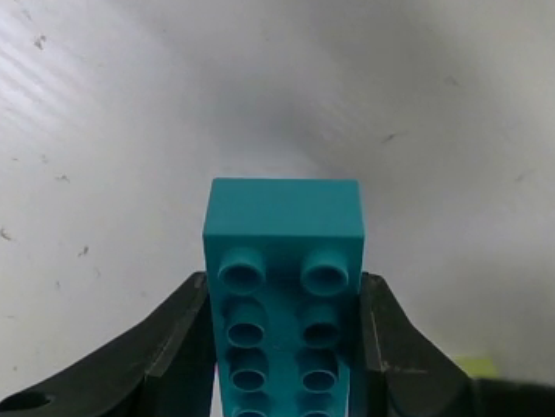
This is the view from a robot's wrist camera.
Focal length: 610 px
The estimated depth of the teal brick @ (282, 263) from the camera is 0.121m.
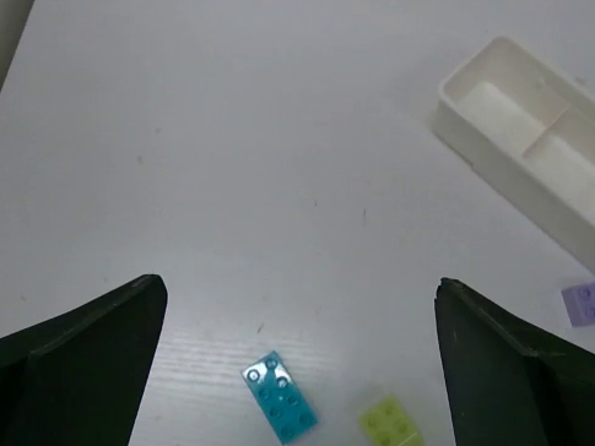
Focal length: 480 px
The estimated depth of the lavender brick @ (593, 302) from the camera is 0.382m.
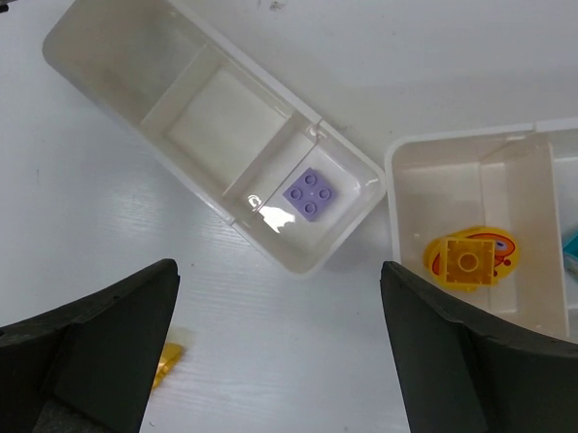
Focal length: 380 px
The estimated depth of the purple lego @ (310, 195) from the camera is 0.309m.
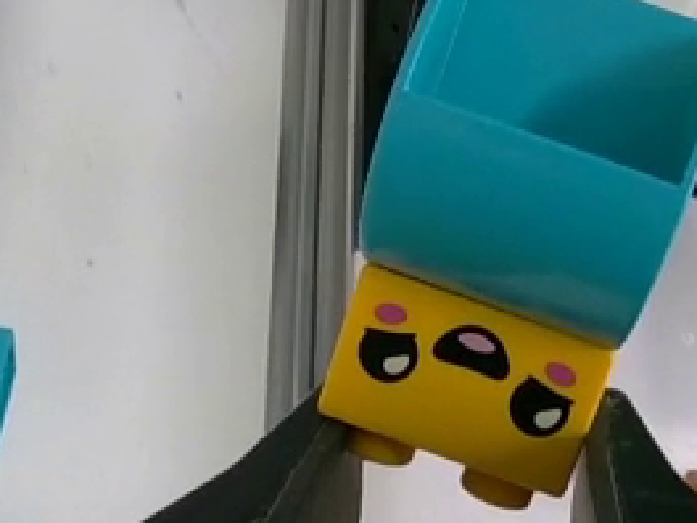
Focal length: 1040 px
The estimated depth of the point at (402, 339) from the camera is 0.123m.
